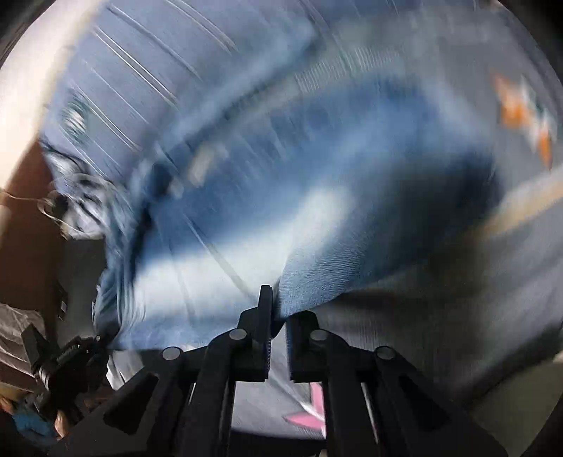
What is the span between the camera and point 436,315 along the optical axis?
97mm

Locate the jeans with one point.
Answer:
(281,182)

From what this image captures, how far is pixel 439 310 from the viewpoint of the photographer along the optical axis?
0.097m

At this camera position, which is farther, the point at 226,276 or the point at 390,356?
the point at 226,276

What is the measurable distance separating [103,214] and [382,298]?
23.46 inches

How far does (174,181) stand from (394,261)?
1.002ft

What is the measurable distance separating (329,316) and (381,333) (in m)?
0.038

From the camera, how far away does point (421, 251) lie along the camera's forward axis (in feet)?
0.372

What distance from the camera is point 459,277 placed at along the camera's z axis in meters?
0.095

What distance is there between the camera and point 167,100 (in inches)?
12.38

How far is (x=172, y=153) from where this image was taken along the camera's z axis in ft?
1.001

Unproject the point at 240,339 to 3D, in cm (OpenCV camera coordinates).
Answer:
(-1.5, 4.1, 7.7)

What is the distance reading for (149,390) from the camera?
5.1cm

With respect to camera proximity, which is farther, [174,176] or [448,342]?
[174,176]

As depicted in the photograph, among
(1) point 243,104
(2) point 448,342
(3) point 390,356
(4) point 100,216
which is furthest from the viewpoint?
(4) point 100,216

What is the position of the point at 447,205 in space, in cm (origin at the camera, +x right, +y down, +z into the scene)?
(10.4, -1.9, 10.4)

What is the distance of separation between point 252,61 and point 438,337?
0.424 metres

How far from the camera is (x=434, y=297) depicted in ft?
0.334
